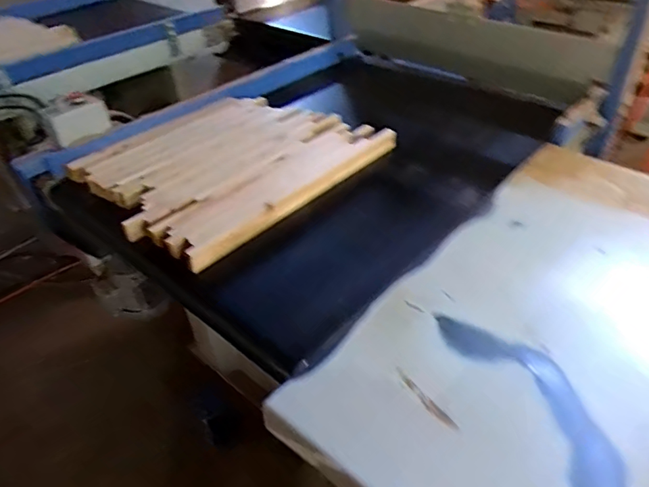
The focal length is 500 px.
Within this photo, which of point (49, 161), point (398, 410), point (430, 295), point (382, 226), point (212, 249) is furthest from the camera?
point (49, 161)

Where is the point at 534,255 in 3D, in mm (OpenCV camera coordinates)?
(371, 22, 869)

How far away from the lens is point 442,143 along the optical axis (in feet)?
3.80

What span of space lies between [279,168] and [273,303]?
14.25 inches

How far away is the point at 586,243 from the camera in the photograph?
2.878ft

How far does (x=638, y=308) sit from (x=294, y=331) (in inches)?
21.62

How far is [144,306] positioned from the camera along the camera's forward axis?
1.40m

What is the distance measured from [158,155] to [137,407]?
1.15 m

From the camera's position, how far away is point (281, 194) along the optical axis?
40.57 inches

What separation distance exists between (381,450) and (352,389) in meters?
0.09

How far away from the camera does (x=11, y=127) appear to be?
1.72 metres

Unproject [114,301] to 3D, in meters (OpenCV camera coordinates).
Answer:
(-0.553, 0.152, 1.334)

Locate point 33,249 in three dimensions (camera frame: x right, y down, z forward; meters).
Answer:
(-1.275, 0.028, 2.235)

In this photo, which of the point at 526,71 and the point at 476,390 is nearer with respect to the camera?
the point at 476,390

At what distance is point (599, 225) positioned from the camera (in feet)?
2.98

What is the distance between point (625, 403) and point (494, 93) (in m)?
1.51

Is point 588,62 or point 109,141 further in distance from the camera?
point 588,62

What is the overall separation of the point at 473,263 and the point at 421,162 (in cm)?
35.3

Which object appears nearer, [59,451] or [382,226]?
[382,226]

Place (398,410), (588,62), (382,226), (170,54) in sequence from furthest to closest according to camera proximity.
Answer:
(170,54) → (588,62) → (382,226) → (398,410)

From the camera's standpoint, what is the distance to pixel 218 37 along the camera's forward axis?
2176 millimetres

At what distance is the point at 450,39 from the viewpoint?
1742 mm

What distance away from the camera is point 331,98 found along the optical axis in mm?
1470
